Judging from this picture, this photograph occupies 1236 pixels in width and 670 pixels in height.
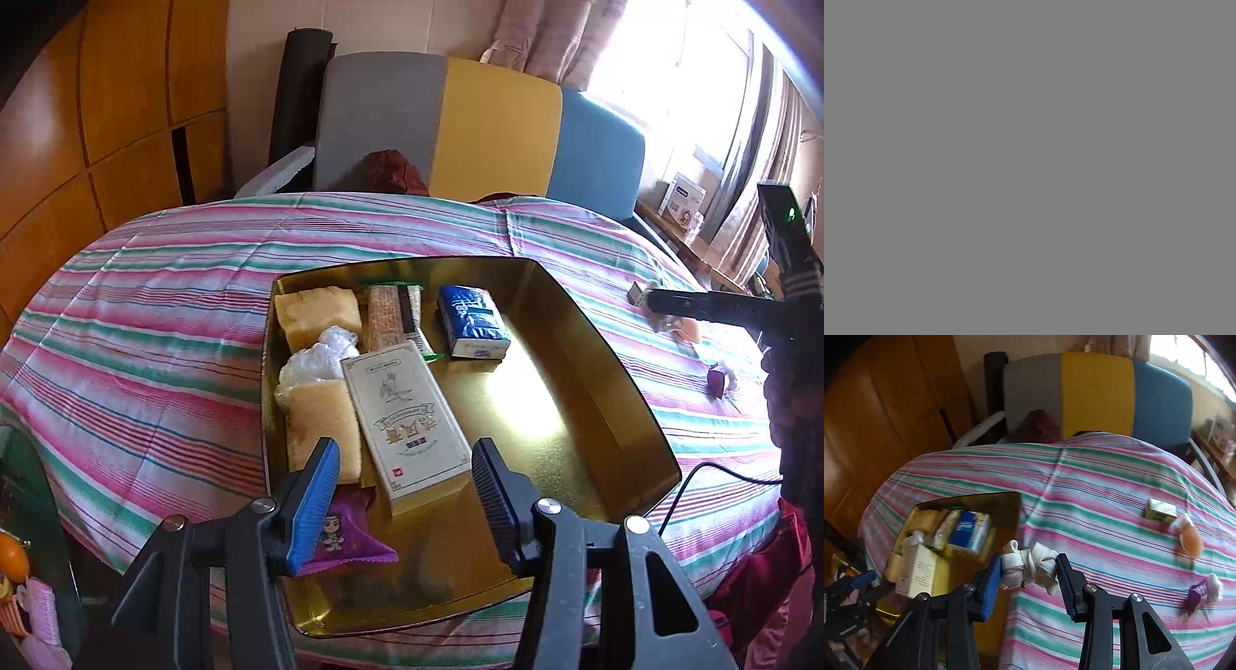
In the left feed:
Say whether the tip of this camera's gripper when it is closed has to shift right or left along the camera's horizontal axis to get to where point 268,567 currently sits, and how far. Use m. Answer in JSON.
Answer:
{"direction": "left", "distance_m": 0.030}

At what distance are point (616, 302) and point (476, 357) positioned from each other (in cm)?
30.5

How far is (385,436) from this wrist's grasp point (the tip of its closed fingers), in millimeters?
43

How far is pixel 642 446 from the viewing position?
0.663ft

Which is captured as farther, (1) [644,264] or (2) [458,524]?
(1) [644,264]

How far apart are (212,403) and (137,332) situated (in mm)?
165

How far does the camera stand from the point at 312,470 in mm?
92

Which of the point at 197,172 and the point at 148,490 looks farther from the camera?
the point at 197,172

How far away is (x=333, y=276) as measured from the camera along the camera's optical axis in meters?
0.282

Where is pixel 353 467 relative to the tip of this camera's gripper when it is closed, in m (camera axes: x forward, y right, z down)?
(0.020, -0.025, 0.019)

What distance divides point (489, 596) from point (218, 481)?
0.199 metres

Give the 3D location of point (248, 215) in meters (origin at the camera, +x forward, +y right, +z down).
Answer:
(0.438, -0.259, -0.237)

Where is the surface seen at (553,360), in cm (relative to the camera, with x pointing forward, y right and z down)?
(29.4, 14.9, 0.0)

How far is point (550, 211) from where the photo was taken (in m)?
0.510

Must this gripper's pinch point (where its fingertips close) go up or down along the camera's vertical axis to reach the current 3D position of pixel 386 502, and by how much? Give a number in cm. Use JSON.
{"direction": "down", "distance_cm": 4.3}

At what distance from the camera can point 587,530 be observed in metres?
0.065

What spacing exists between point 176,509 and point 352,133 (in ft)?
3.343

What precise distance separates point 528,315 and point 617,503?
0.219 metres

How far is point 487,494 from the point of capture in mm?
91

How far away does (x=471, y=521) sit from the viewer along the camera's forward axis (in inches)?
7.59

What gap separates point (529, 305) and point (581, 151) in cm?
85.6

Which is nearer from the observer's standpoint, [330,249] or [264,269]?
[264,269]

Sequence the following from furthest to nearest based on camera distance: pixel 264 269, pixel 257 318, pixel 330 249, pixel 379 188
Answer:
pixel 379 188
pixel 330 249
pixel 264 269
pixel 257 318

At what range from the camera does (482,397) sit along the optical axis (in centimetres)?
26.0

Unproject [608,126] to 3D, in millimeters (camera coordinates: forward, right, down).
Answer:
(675, 683, -785)

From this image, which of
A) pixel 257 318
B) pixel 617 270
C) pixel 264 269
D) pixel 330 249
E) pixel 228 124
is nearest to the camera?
pixel 257 318

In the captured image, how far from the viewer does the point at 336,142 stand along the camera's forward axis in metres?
0.805
